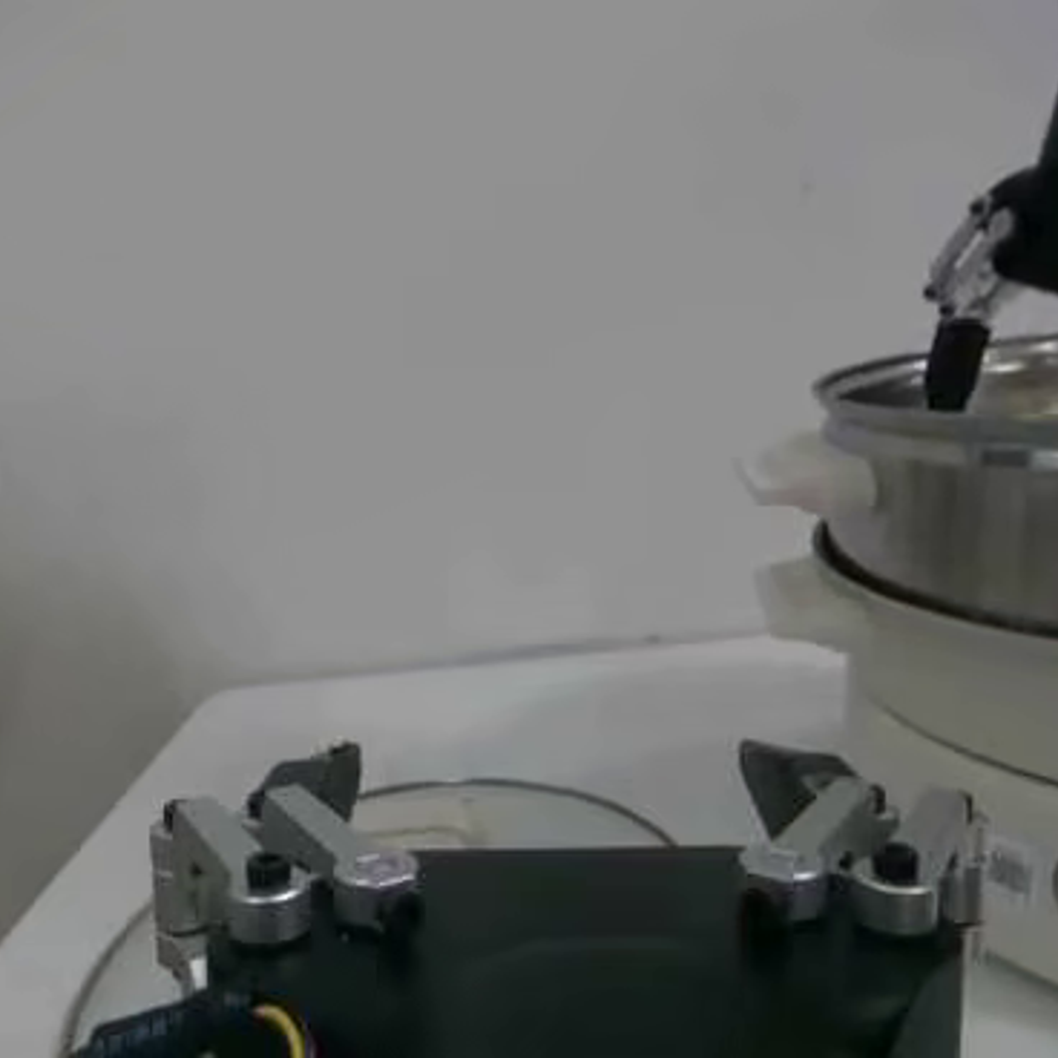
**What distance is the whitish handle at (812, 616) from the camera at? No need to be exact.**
It's roughly 40 centimetres from the lens.

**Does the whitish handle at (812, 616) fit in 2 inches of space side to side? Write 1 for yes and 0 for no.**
1

